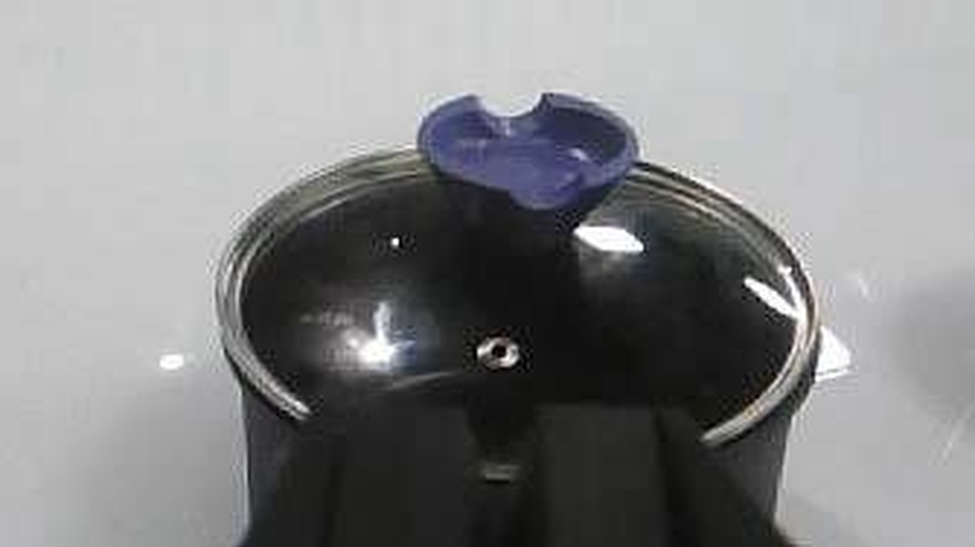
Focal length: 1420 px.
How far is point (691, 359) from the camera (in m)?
0.378
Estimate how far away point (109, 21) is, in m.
0.794
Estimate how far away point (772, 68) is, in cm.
77.2
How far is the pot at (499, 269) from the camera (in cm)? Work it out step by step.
Actual size ≈ 16.7 cm
Edges: (219, 300), (813, 303)
Size in the image = sqrt((813 - 219)^2 + (303 - 300)^2) = 594 px
Depth = focal length * actual size / size in the image = 1420 * 16.7 / 594 = 39.9 cm
